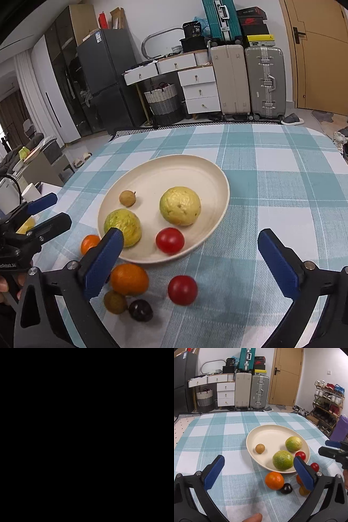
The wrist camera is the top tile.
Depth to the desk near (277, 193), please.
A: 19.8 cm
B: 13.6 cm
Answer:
A
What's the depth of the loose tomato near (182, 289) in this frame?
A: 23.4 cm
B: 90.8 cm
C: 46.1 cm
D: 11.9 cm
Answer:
D
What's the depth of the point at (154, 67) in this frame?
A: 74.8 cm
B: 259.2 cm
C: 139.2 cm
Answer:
C
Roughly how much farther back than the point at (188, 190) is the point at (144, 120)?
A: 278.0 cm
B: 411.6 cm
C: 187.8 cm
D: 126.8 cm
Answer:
C
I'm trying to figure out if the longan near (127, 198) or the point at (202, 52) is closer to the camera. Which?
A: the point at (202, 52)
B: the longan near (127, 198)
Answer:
B
